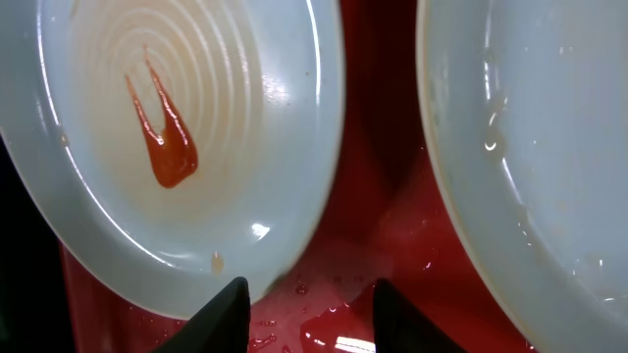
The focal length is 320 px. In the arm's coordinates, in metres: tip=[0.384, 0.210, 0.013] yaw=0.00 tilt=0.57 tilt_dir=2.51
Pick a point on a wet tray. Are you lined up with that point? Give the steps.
Wet tray: pixel (383, 226)
Where the gripper would land: (337, 268)
Offset right in the picture ≈ 0.016 m
Offset up in the picture ≈ 0.017 m
Picture right, in the arm's axes = (cos(yaw), sin(yaw)) = (cos(0.00), sin(0.00)) = (1.000, 0.000)
Picture up, in the arm's axes = (-sin(yaw), cos(yaw)) = (0.000, 1.000)
Move = offset right · picture right + offset up · picture up = 0.016 · (1.000, 0.000) + 0.017 · (0.000, 1.000) = (0.016, 0.017) m
Goal = tip + move = (0.384, 0.210) + (0.016, 0.017) = (0.400, 0.227) m
Distance to move = √(0.016² + 0.017²) = 0.023 m
Lined up (within 0.02 m)? 0.023 ≥ 0.02, so no
